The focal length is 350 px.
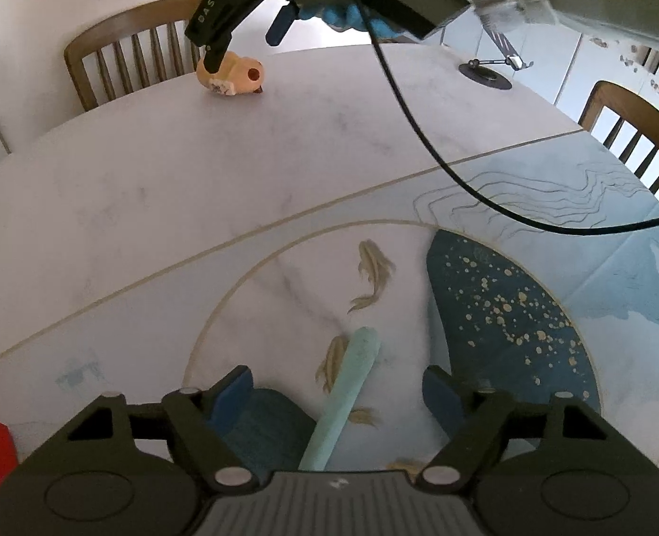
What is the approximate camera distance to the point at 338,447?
6.22 inches

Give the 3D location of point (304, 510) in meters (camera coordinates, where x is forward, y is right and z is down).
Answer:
(0.046, -0.004, 0.038)

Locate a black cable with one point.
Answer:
[439,161]

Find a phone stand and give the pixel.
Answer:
(488, 71)

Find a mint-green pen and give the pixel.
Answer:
(347, 393)

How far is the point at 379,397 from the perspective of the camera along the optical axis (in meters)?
0.176

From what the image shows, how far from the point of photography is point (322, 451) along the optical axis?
0.506 ft

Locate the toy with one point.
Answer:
(235, 76)

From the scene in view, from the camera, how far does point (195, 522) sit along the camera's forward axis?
41mm

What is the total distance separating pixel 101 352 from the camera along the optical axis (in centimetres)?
20.4

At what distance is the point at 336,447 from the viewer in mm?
158

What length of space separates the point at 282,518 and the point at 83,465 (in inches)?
1.64

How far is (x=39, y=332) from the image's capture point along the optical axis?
20.7cm

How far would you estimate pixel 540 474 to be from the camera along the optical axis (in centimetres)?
4.7

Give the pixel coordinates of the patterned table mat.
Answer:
(507,313)

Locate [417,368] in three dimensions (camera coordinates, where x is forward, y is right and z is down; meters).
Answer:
(0.187, 0.049, 0.056)

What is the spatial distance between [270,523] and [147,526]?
0.020 metres

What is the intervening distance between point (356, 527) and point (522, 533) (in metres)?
0.026
